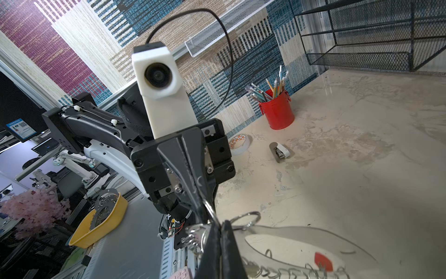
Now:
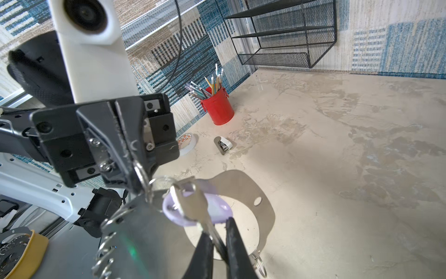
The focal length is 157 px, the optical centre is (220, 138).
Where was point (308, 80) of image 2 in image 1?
[404, 86]
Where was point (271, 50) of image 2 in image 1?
[351, 47]
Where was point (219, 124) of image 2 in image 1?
[276, 128]
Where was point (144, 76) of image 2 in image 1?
[208, 77]
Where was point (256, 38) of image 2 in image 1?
[332, 34]
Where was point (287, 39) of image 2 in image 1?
[376, 34]
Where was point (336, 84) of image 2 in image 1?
out of view
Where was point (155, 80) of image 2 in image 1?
[217, 80]
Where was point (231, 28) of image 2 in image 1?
[301, 24]
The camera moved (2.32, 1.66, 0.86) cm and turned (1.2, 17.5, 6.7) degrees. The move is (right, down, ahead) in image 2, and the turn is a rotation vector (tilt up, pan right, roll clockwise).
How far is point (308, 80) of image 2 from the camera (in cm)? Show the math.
Match in image 1: (404, 86)
Lens distortion: small
Corrected for the turn = (404, 86) rotated by (-1.2, -17.5, -6.7) degrees = (313, 87)
Parallax in y = 87 - 80 = 7 px, too small to triangulate
Estimated depth: about 54.0 cm
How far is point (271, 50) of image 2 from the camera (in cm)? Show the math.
Match in image 1: (351, 47)
Lens distortion: small, but non-square pixels can throw off triangulation
Estimated depth: about 66.2 cm
